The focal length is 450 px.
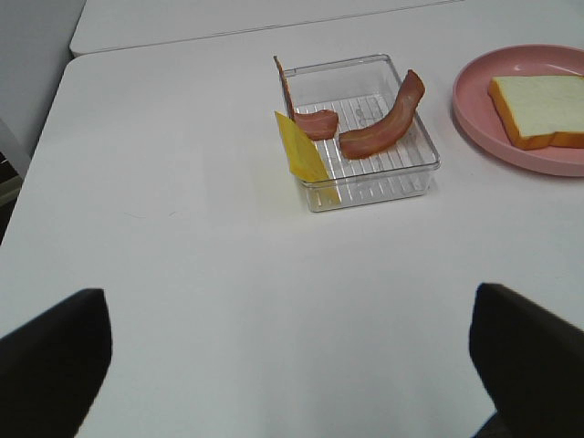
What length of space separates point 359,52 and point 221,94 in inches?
7.96

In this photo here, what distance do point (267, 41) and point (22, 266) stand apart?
17.36 inches

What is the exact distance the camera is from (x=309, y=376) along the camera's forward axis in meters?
0.35

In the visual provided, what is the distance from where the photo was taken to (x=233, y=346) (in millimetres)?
373

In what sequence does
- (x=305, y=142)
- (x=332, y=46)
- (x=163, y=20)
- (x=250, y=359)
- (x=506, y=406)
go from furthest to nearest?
(x=163, y=20), (x=332, y=46), (x=305, y=142), (x=250, y=359), (x=506, y=406)

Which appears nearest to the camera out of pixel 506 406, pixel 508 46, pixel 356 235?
pixel 506 406

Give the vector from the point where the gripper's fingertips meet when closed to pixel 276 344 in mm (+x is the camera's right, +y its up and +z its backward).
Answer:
(-12, -88, -250)

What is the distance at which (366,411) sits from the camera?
13.08 inches

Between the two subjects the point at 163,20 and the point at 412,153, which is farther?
the point at 163,20

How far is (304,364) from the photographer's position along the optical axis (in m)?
0.36

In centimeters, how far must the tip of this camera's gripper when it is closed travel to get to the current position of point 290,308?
27.7

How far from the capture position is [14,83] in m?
0.56

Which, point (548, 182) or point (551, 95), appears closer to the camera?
point (548, 182)

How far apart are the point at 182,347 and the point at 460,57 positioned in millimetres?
500

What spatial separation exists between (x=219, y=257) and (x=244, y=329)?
0.259 ft

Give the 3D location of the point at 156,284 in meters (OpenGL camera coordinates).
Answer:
(-0.124, -0.079, -0.418)

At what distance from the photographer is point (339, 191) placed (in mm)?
442

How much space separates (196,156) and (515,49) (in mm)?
408

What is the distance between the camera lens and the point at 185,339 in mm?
380

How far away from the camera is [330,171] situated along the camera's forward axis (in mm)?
490

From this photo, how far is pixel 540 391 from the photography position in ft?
0.30

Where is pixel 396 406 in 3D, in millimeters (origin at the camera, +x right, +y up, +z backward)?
(78, -152, -333)

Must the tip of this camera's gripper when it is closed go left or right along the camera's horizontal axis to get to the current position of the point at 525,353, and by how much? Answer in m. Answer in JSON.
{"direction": "right", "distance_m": 0.051}

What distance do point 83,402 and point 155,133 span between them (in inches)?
19.01

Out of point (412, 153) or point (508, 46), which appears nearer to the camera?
point (412, 153)

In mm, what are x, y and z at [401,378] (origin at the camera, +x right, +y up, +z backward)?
(84, -137, -345)

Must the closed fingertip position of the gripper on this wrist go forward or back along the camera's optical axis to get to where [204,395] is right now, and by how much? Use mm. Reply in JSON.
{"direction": "forward", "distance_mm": 228}
